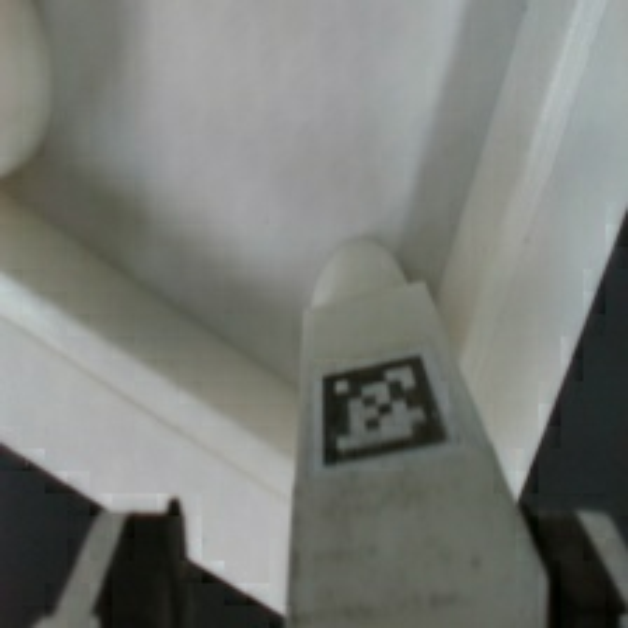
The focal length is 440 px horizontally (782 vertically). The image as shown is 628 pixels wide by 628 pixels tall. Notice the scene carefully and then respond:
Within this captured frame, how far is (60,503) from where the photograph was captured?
15.4 centimetres

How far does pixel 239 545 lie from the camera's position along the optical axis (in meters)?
0.126

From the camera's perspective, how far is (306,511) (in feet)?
0.209

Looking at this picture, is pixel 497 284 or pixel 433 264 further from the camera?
pixel 433 264

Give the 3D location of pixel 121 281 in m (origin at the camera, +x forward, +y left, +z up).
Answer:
(0.133, 0.059, 0.005)

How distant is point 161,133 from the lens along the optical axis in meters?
0.129

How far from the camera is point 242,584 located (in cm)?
12.8

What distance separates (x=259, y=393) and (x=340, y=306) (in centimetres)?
3.7

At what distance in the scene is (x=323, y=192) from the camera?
132mm

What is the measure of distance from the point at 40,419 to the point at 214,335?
0.157ft

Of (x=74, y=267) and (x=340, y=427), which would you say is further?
(x=74, y=267)

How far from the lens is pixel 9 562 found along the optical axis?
15.9cm

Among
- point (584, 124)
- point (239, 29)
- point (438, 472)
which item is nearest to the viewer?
point (438, 472)

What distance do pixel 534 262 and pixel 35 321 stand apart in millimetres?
126

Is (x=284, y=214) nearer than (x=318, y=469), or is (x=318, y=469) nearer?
(x=318, y=469)

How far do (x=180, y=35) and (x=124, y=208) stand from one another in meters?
0.034

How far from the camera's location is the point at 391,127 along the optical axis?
0.421 feet

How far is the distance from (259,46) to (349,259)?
42 mm

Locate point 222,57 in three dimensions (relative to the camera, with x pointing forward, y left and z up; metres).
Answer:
(0.125, 0.027, 0.040)

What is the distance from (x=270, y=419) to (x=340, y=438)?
0.056 metres

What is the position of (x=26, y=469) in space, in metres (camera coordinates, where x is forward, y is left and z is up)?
(0.151, 0.099, -0.031)

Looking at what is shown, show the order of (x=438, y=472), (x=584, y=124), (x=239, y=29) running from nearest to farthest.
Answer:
(x=438, y=472) < (x=584, y=124) < (x=239, y=29)

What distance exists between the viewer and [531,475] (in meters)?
0.153
